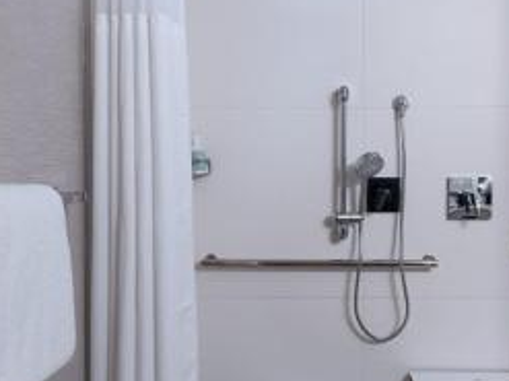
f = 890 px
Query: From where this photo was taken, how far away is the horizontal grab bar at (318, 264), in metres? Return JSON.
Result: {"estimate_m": 3.6}
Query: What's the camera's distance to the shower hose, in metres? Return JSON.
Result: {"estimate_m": 3.6}
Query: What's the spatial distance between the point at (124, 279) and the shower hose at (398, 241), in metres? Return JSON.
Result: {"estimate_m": 1.4}
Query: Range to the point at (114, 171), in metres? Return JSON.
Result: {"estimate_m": 2.5}
